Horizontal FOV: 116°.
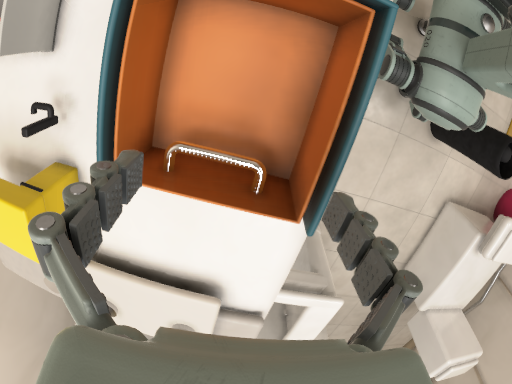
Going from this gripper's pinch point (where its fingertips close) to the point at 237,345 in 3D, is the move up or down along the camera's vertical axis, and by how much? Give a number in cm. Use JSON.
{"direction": "down", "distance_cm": 3.4}

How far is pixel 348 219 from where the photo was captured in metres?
0.136

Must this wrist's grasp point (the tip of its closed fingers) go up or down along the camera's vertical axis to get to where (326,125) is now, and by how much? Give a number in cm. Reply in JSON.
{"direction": "up", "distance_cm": 5.8}

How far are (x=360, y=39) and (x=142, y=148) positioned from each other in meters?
0.255

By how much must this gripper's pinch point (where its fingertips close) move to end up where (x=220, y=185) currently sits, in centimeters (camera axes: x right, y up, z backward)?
(-2.7, 0.4, -11.6)

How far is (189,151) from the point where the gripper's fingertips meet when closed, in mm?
123

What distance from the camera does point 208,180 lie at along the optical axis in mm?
268

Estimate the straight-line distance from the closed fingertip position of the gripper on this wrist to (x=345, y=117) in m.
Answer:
0.119

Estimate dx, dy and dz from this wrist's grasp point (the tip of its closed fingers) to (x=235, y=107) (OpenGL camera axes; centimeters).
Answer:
(-1.4, 9.6, -13.5)

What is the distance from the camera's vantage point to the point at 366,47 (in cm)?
17.6

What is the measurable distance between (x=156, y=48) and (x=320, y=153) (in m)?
0.200

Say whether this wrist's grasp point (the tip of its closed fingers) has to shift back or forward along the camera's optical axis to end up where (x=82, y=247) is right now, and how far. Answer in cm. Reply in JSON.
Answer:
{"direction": "back", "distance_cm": 7.2}

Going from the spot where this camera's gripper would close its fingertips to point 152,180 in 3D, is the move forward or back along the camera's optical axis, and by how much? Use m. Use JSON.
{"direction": "forward", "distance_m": 0.089}

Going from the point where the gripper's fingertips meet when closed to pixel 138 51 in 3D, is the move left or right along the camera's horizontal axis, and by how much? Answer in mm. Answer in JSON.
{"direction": "left", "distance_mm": 97}

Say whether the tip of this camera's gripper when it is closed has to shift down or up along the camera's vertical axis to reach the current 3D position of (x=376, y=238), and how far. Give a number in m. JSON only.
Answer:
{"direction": "down", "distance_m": 0.025}

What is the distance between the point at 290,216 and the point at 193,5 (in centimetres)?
25.7

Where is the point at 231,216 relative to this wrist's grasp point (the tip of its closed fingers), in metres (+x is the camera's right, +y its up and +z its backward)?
(-0.026, -0.039, -0.222)

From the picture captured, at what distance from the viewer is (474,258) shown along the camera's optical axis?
1.050 meters

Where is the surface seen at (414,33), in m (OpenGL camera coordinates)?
(0.761, 0.761, -0.883)

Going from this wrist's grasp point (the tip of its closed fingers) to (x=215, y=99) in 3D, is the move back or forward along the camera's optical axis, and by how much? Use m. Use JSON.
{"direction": "forward", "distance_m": 0.130}
